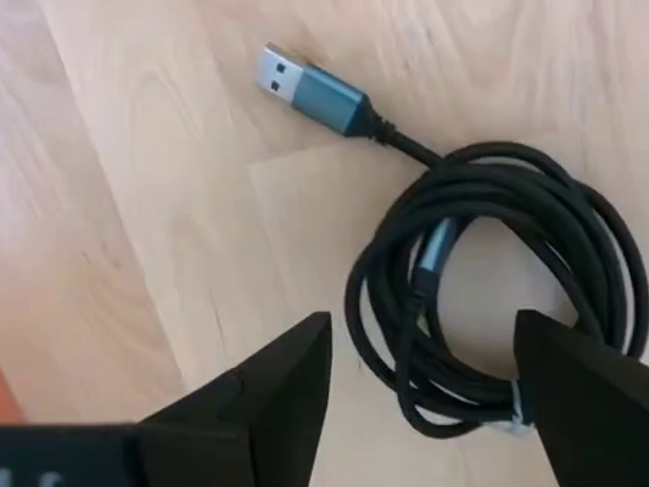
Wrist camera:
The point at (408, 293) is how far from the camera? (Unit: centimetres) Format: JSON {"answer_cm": 12.9}
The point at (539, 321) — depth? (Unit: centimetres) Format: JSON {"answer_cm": 9.3}
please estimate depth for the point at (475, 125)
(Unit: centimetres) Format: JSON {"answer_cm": 12.5}
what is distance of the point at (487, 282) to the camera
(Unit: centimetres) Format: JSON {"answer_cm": 13.6}
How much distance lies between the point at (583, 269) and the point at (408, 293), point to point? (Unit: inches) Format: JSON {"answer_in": 1.8}
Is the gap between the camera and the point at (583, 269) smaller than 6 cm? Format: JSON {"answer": false}
